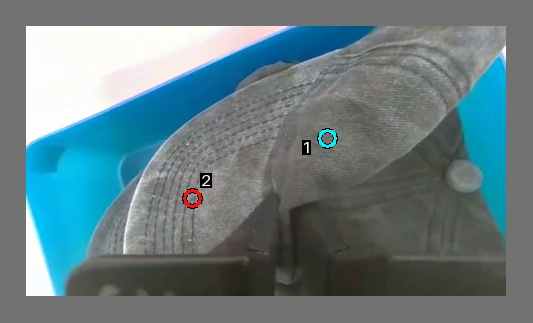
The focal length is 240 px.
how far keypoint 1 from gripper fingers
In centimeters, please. Straight-line range from the fingertips to keypoint 1: 3.5 cm.
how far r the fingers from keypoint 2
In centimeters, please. Distance from the fingertips to keypoint 2: 4.4 cm.
